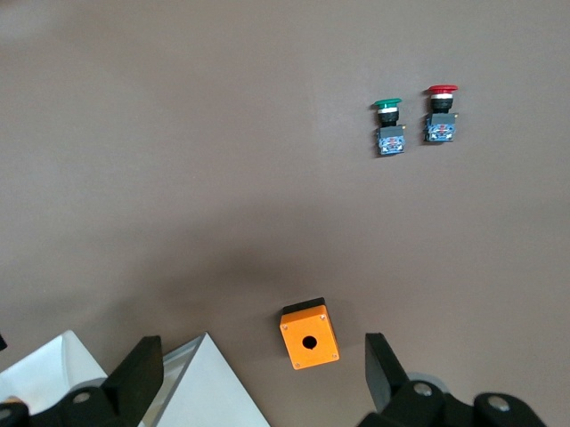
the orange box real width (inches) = 2.9
